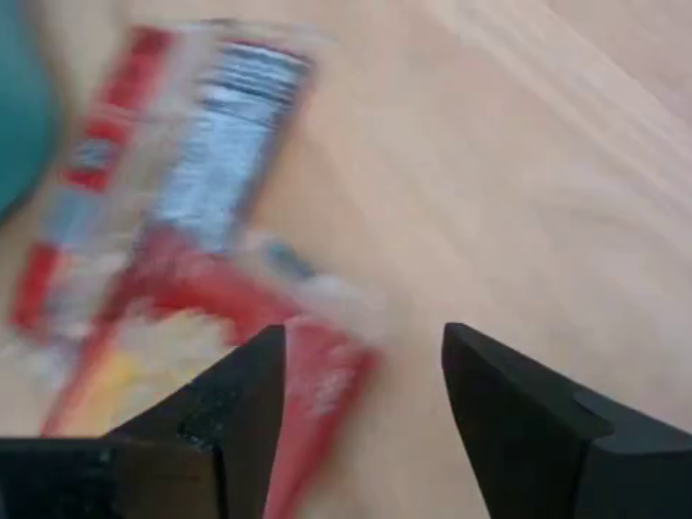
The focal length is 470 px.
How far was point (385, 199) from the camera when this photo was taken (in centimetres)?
16.5

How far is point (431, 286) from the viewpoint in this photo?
5.95 inches

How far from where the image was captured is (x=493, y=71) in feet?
0.54

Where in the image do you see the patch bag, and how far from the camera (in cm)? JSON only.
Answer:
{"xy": [201, 159], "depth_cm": 18.7}

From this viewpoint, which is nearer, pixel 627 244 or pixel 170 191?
pixel 627 244

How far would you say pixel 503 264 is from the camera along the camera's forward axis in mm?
145

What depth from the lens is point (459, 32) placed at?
0.564 feet

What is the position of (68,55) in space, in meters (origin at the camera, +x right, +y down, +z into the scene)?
(-0.163, -0.120, 0.263)

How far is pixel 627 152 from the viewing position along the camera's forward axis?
141 mm

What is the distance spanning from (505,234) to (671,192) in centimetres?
4.4

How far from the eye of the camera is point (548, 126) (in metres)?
0.15

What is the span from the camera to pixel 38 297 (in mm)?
205

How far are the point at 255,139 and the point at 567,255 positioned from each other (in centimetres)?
11.8

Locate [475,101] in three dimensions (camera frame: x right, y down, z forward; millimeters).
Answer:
(44, -54, 163)

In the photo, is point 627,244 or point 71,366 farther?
point 71,366

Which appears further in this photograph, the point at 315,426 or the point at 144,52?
the point at 144,52

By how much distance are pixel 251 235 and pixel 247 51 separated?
0.260 feet

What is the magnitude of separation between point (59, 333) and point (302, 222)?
0.417ft
